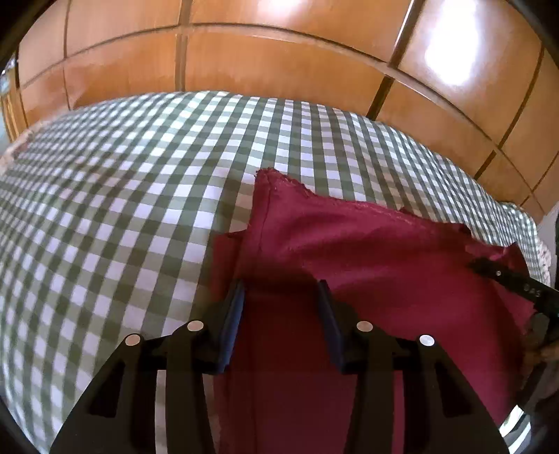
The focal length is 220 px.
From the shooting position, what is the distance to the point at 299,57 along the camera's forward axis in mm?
295

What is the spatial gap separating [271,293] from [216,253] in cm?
4.6

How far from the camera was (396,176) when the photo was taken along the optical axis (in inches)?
10.18

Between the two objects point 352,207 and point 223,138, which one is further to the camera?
point 223,138

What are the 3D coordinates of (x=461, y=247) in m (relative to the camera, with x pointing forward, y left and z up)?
(0.177, -0.200, -0.018)

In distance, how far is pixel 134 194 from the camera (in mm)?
160

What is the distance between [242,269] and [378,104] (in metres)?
0.417

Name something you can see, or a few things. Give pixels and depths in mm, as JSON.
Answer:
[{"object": "green checked bedsheet", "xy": [122, 196], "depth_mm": 155}]

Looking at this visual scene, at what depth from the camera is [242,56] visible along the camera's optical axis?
29.3cm

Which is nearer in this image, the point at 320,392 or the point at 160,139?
the point at 320,392

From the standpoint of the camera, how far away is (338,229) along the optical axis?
15.9cm

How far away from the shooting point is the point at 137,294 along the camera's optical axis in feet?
0.376

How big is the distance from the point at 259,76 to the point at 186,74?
0.146m

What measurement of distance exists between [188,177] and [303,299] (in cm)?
14.7

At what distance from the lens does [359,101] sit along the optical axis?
352 millimetres

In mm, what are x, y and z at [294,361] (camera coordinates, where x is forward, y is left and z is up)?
(107, -8, -74)

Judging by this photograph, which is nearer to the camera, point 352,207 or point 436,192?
point 352,207

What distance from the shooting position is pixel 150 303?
0.114 meters
